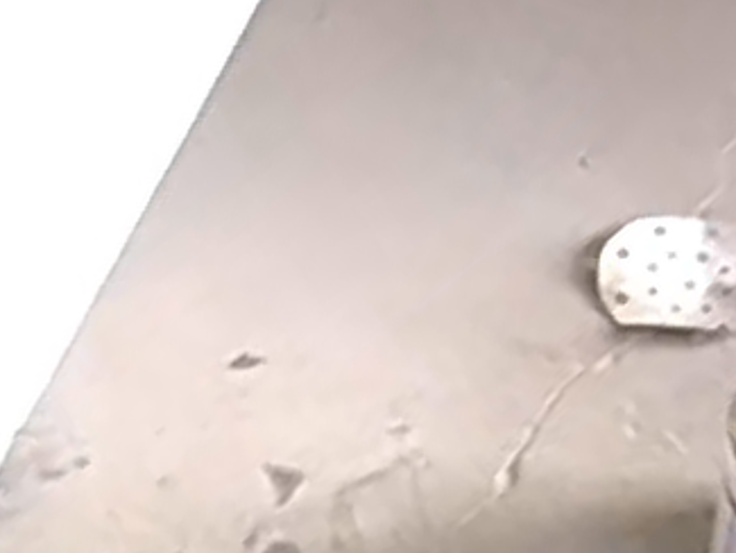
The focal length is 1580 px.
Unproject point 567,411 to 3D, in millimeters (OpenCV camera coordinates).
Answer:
(142, 96, 1129)

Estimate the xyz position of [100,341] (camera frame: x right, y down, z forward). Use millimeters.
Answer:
(-190, 45, 1203)

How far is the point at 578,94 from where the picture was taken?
4.610 feet

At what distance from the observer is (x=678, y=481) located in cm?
109.1

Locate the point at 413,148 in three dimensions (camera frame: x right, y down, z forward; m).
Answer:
(0.039, -0.109, 1.351)

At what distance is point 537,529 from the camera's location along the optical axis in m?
1.068

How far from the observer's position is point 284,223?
1289 millimetres

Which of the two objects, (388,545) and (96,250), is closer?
(96,250)

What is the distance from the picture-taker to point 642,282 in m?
1.219

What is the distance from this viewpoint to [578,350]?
116.1 centimetres

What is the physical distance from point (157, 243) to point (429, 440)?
29.5 cm

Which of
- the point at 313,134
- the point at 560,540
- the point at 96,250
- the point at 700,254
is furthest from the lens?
the point at 313,134

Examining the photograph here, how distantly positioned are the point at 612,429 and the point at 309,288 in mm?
265

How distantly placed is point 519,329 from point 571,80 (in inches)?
12.82

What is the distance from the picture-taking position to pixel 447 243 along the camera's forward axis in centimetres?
128.0

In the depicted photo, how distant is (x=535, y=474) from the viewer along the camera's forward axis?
109.6 cm

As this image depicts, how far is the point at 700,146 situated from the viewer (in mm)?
1350

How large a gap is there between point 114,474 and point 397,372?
20.4 centimetres

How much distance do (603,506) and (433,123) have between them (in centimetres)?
42.2

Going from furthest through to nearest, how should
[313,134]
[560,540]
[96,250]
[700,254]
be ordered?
[313,134] → [700,254] → [560,540] → [96,250]

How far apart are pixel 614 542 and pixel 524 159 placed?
1.318ft

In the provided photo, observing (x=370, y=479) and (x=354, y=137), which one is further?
(x=354, y=137)

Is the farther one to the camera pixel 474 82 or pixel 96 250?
pixel 474 82
